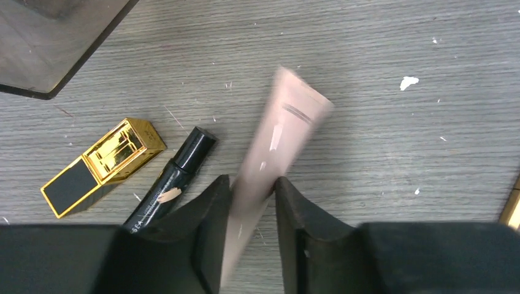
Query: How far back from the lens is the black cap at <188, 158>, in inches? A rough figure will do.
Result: 6 in
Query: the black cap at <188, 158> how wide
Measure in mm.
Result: 15 mm
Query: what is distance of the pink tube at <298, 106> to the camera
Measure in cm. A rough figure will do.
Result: 14 cm
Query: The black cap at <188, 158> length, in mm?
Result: 26 mm
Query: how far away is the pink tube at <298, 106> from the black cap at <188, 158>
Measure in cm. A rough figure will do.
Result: 7 cm
